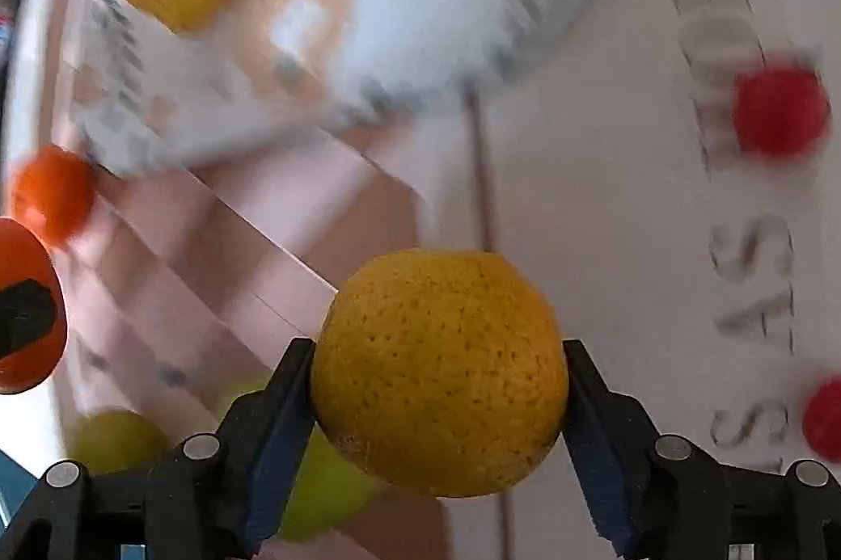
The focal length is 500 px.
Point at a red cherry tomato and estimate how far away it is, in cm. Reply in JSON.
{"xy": [782, 104], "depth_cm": 11.5}
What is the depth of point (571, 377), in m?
0.095
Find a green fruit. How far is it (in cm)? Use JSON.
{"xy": [107, 440], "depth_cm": 18.7}
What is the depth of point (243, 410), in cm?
8.2
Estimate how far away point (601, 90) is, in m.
0.151
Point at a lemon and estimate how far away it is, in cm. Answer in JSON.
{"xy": [440, 378], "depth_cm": 8.3}
